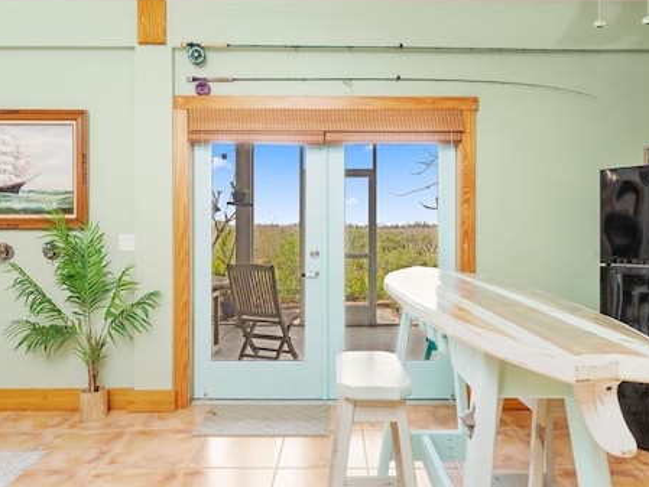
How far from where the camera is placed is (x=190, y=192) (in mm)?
3304

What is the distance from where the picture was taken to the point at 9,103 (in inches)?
129

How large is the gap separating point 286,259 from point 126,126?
56.4 inches

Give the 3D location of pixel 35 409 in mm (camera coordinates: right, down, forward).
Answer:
(-1950, 1123, 3256)

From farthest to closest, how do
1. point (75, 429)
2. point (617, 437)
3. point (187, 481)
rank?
point (75, 429) → point (187, 481) → point (617, 437)

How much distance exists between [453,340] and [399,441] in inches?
18.1

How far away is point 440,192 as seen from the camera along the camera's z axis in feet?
10.8

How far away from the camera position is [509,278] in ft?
10.4

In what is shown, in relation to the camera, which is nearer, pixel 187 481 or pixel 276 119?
pixel 187 481

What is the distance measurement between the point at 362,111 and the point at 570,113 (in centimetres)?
144

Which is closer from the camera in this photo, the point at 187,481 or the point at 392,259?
the point at 187,481

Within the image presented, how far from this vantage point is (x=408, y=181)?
3302mm

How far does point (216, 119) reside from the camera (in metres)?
3.18

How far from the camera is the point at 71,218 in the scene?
3238 mm

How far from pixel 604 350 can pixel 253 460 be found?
6.71 feet

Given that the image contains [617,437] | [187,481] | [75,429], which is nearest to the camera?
[617,437]

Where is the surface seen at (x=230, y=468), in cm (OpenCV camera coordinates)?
(-48, 115, 241)

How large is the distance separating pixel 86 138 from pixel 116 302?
3.74 ft

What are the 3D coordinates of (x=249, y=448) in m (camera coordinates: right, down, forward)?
(-0.42, 1.14, 2.64)

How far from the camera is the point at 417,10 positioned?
10.4ft

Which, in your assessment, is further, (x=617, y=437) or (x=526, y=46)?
(x=526, y=46)

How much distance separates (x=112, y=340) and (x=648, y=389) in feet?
10.8

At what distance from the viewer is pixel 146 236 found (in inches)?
126
